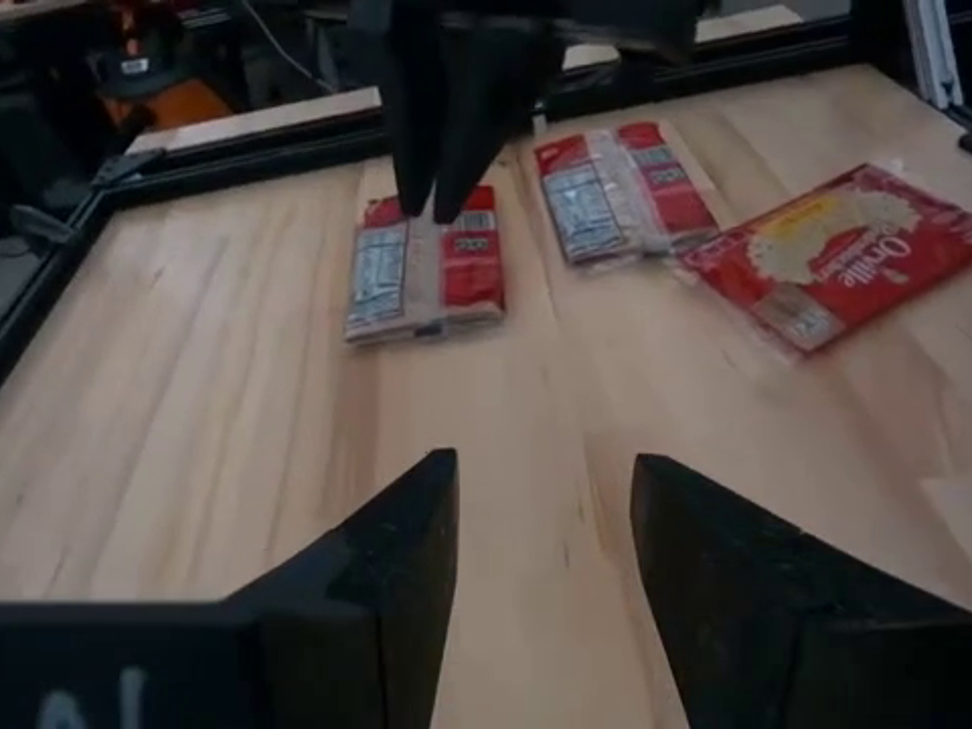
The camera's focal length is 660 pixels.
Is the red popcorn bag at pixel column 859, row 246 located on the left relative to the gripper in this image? No.
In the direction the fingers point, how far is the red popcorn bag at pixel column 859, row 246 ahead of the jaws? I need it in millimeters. 295 millimetres.
